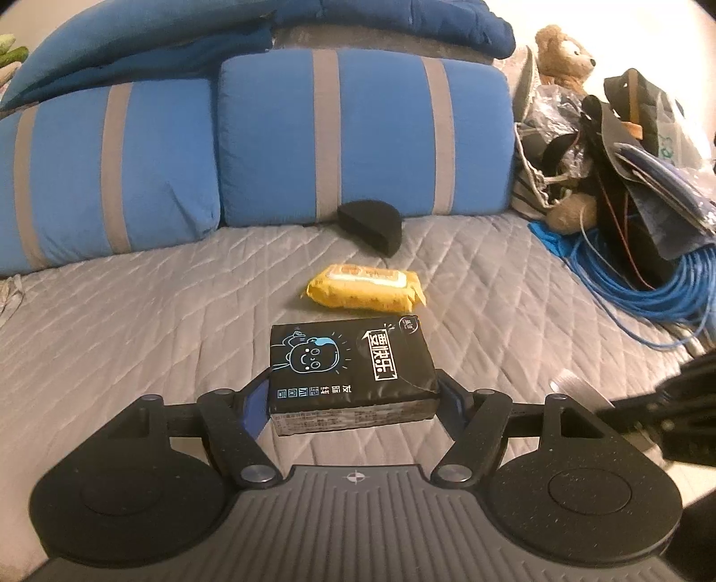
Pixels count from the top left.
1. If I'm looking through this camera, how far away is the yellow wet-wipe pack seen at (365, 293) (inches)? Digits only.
15.0
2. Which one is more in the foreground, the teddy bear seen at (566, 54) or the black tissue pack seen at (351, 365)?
black tissue pack
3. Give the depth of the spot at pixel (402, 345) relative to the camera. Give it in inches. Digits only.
5.5
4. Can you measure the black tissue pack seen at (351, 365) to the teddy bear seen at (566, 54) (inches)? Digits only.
42.3
